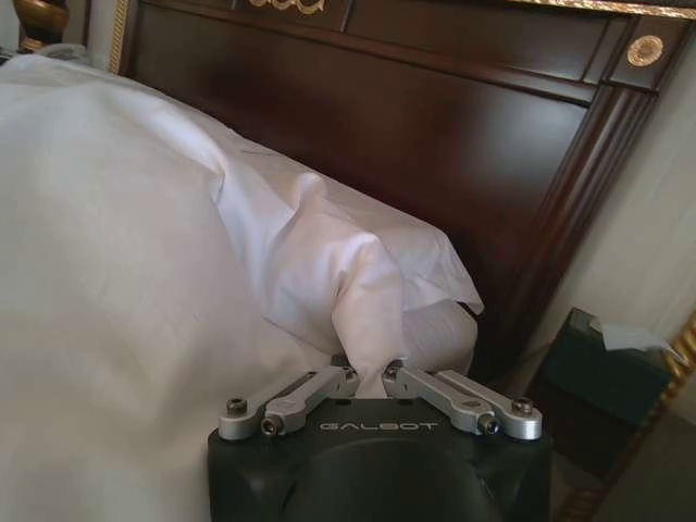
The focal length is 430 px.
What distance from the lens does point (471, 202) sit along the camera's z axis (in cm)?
70.5

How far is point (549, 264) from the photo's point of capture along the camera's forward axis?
63.9 centimetres

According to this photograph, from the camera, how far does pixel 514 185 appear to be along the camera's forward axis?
2.189 feet

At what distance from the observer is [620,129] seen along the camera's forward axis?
1.876ft

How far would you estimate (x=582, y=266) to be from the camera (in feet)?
2.380
